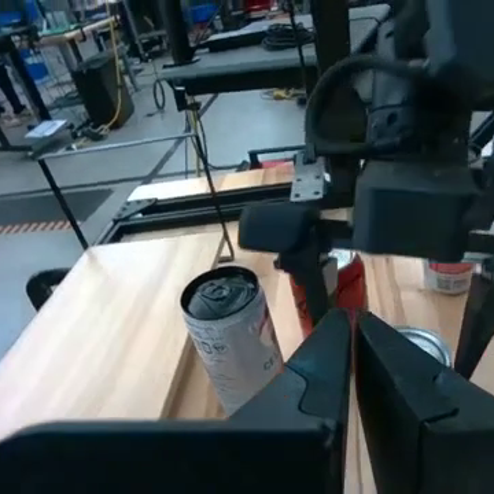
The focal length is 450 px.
### Would a finger opening of 7cm be wide enough for the lid at [218, 294]?
Yes.

### Camera directions only: what left/right, up/down and forward/back move takes the red cola can at [350, 297] to the lid at [218, 294]? I need it in cm.
left by 9.5, up by 0.9 and back by 6.7

### Imagine someone sliding the pale wooden board at [91, 368] over to the lid at [218, 294]. Right or left, in the image?
right

